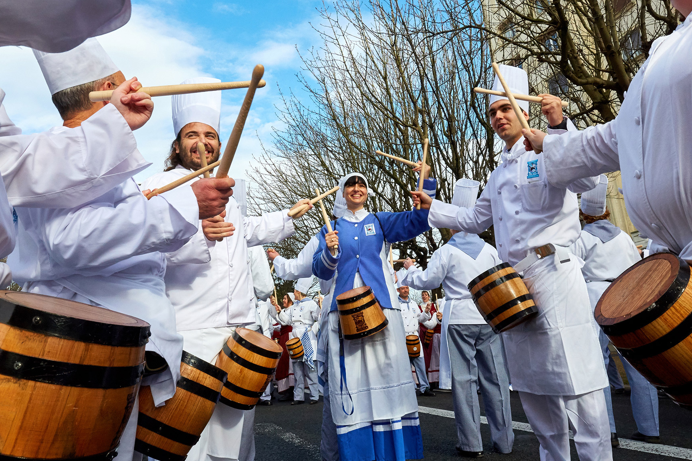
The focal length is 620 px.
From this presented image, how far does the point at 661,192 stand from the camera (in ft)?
6.47

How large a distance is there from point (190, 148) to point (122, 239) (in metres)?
1.74

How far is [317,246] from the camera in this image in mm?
5718

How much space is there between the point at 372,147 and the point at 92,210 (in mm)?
13717

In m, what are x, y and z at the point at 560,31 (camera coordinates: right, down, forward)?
(2.57, -2.37, 7.28)

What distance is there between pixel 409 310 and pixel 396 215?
27.7 ft

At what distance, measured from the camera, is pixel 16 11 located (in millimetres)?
1016

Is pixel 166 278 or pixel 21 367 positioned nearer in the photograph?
pixel 21 367

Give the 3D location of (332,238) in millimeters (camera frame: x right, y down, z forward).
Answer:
(-111, 64, 5182)

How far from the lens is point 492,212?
4520mm

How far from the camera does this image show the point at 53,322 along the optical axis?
53.6 inches

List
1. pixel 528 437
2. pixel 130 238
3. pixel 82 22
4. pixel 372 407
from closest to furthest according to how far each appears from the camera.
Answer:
pixel 82 22, pixel 130 238, pixel 372 407, pixel 528 437

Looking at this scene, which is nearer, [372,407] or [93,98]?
[93,98]

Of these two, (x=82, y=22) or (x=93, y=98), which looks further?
(x=93, y=98)

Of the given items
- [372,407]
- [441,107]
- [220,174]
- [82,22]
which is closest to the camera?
[82,22]

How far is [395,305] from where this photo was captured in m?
5.17

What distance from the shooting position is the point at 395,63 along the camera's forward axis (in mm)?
14390

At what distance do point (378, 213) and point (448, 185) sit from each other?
885cm

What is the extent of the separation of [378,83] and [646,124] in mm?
13109

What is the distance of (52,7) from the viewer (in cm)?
103

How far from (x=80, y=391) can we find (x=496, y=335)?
5.59 metres

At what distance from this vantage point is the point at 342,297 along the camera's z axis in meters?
4.72

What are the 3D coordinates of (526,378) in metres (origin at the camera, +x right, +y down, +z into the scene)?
(1.10, 0.90, 3.83)
